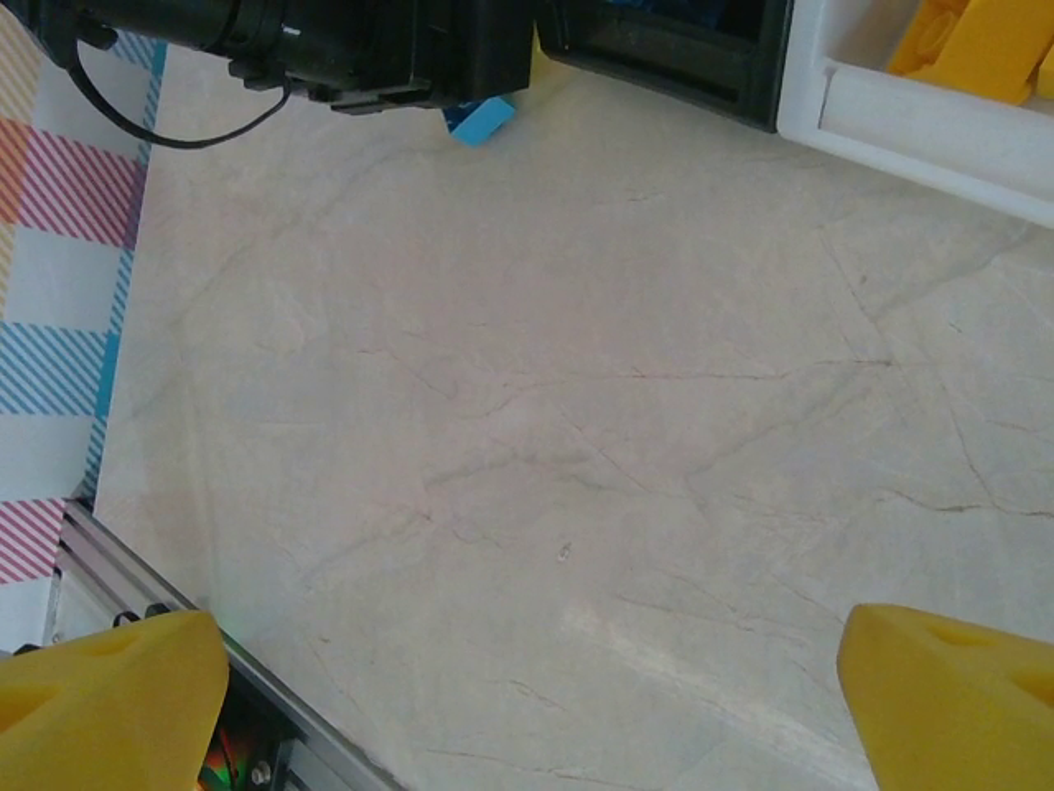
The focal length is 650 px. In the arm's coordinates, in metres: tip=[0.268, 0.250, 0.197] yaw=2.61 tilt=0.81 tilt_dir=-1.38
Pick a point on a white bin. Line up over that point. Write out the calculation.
White bin: at (923, 124)
Spot straight below the gripper: (809, 535)
Gap right in the picture ≈ 0.050 m
Gap up in the picture ≈ 0.124 m
Picture right, in the arm's axes = (cos(yaw), sin(yaw)) = (cos(2.61), sin(2.61)) = (-0.862, 0.507)
Picture up, in the arm's axes = (-sin(yaw), cos(yaw)) = (-0.507, -0.862)
Move = gap right × picture right + gap up × picture up = 0.050 × (-0.862, 0.507) + 0.124 × (-0.507, -0.862) = (-0.106, -0.082) m
New position = tip + move = (0.268, 0.250) + (-0.106, -0.082) = (0.162, 0.168) m
Length of the move = √((-0.106)² + (-0.082)²) = 0.134 m
Lined up already (within 0.02 m)? 0.134 ≥ 0.02, so no
